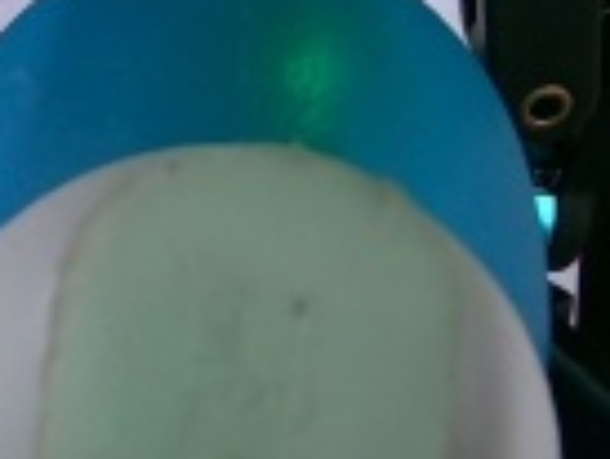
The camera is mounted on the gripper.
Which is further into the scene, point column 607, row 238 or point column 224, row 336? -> Point column 607, row 238
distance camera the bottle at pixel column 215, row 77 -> 3 in
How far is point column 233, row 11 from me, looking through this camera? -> 3 in
